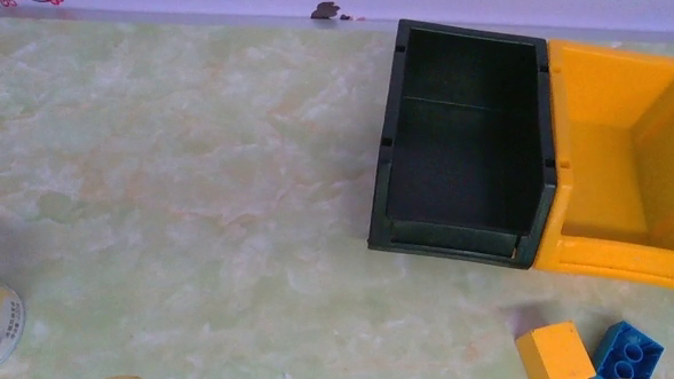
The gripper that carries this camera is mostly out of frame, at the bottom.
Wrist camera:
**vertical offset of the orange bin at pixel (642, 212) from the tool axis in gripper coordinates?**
Down 9.8 centimetres

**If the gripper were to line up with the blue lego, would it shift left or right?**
Right

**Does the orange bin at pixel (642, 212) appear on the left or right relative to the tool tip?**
Right

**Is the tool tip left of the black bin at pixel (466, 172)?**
Yes

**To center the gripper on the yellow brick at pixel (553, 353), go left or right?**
Right

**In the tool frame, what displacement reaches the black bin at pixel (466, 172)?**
Right 8.0 centimetres / down 7.2 centimetres / forward 29.8 centimetres

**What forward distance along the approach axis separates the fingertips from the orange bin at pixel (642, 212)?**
27.5 centimetres

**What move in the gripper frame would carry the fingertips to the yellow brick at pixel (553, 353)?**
Right 12.0 centimetres / down 14.2 centimetres / forward 15.3 centimetres

